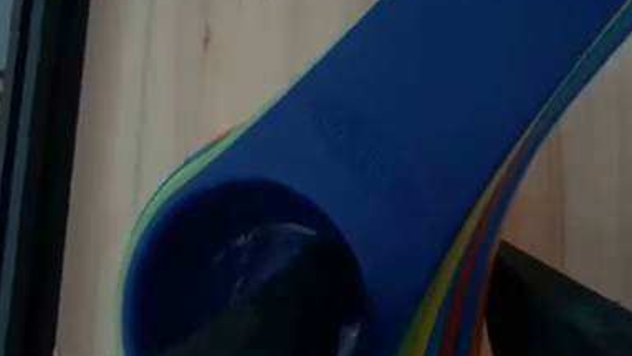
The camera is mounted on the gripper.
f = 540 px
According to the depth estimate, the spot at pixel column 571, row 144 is 0.134 m from the camera.
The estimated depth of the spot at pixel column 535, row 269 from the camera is 0.086 m.
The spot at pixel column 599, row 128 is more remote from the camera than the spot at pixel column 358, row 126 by 0.048 m.
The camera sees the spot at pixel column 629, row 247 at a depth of 0.125 m.
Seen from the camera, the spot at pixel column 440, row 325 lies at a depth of 0.081 m.
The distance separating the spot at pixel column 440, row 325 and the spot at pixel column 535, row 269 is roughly 0.019 m.
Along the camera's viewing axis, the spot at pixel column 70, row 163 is 0.224 m out.
